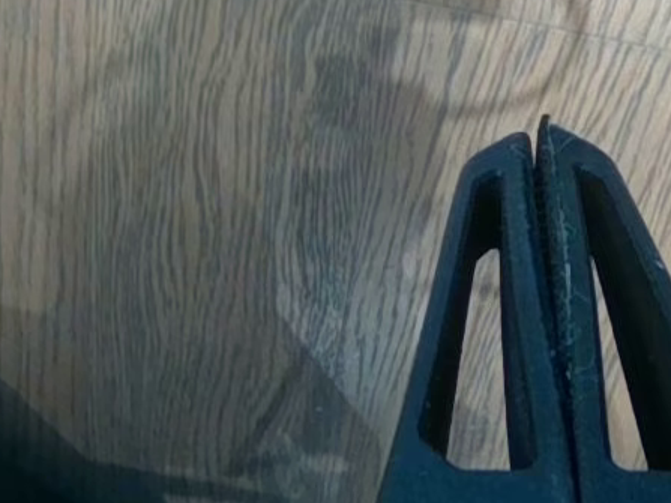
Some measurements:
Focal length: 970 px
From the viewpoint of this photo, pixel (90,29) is 43.4 centimeters away.
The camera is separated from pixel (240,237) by 47.0 centimeters.
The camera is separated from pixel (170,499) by 55.4 centimeters.
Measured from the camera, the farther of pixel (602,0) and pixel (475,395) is pixel (475,395).
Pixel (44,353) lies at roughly 52.1 centimeters from the camera.
